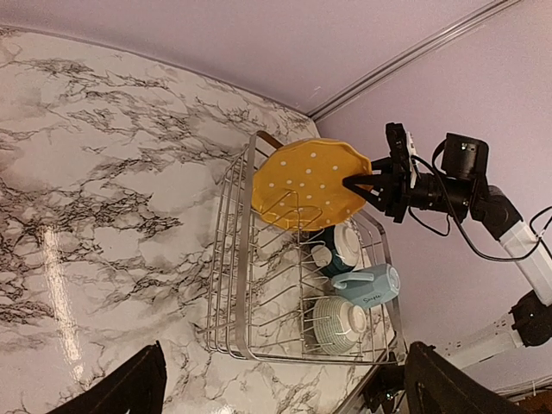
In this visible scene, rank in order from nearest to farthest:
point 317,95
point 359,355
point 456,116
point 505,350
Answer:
point 505,350 → point 359,355 → point 456,116 → point 317,95

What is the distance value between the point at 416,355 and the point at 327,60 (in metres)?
0.737

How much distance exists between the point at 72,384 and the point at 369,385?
1.865 ft

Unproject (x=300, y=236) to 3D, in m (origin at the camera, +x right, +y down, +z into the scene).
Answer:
(0.038, 0.047, 0.568)

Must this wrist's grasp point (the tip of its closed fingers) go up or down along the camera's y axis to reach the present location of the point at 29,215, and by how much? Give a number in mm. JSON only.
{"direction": "up", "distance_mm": 51}

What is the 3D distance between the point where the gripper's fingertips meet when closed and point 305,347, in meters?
0.407

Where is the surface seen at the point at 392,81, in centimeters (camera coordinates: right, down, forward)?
(33.2, -39.1, 76.3)

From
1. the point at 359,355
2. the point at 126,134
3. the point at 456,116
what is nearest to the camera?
the point at 126,134

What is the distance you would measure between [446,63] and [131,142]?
81.0cm

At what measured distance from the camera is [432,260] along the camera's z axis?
70.8cm

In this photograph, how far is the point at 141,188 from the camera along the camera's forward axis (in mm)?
349

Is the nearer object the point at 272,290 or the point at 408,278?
the point at 272,290

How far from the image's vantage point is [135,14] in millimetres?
364

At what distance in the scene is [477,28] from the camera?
1.939 ft

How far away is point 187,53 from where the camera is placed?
50.0 cm

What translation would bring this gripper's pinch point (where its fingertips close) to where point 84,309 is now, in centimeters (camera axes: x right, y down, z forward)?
(-20.2, 4.5, 14.5)

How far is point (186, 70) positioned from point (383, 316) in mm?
753

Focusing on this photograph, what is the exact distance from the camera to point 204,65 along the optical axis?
547 millimetres

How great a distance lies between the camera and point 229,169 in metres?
0.473

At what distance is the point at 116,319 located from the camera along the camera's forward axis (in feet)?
0.858

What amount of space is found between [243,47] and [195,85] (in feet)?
0.445

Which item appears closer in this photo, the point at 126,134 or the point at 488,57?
the point at 126,134

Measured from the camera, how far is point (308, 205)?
480 millimetres

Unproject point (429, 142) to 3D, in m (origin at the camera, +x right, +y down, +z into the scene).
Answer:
(0.405, -0.191, 0.709)

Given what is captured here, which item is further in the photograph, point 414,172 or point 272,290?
point 272,290

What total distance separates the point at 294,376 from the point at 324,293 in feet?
0.604

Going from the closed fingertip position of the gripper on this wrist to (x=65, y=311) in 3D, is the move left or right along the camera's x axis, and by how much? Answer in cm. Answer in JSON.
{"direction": "left", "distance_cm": 21.4}
